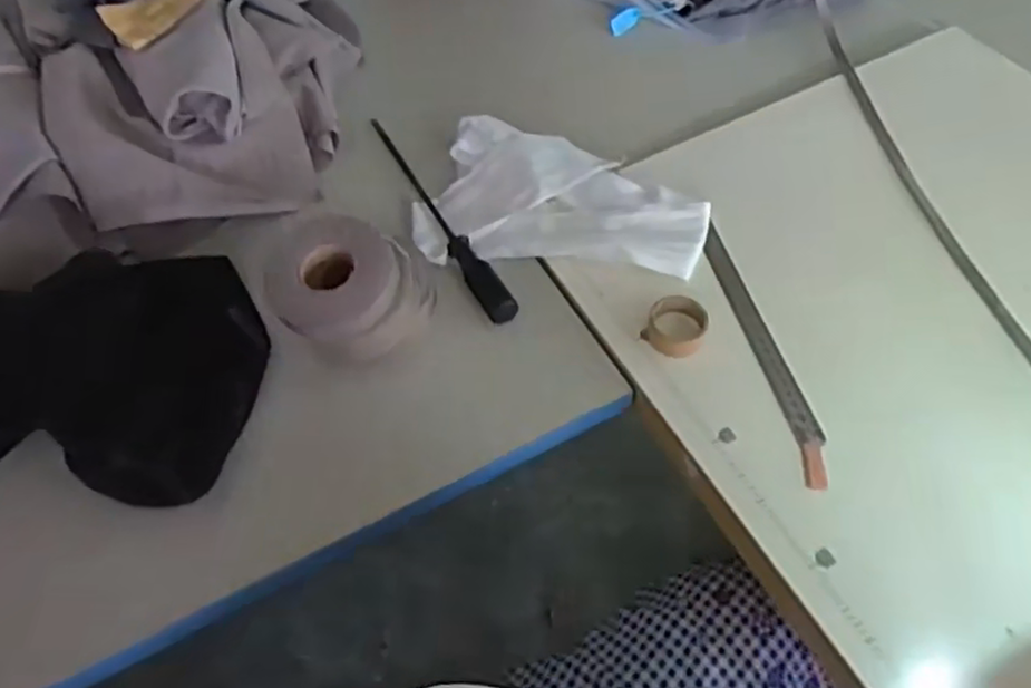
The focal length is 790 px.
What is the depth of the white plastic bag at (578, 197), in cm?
69.2
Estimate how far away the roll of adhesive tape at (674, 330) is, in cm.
61.5
